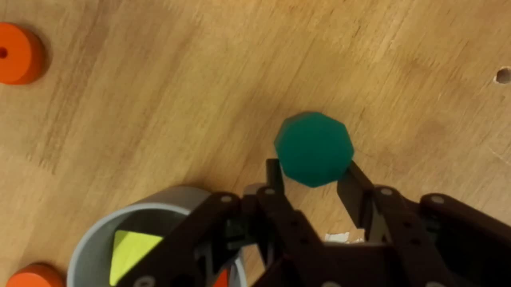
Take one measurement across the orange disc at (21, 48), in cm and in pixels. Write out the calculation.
Actual size ~ 3.3 cm
Edges: (21, 28), (21, 84)
Size in the image = 84 - 28 = 56 px
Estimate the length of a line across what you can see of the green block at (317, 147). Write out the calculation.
Actual size ~ 3.7 cm
Edges: (280, 161), (348, 136)
Size in the image = sqrt((348 - 280)**2 + (161 - 136)**2) = 72 px
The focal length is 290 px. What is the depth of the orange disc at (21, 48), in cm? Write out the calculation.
Depth = focal length * actual size / size in the image = 290 * 3.3 / 56 = 17.1 cm
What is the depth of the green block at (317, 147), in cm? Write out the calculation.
Depth = focal length * actual size / size in the image = 290 * 3.7 / 72 = 14.9 cm
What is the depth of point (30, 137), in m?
0.193
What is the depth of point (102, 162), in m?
0.193
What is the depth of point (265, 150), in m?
0.188
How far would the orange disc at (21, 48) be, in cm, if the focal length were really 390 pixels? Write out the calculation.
Depth = focal length * actual size / size in the image = 390 * 3.3 / 56 = 23.0 cm
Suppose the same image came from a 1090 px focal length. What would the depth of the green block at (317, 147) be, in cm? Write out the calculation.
Depth = focal length * actual size / size in the image = 1090 * 3.7 / 72 = 56.0 cm
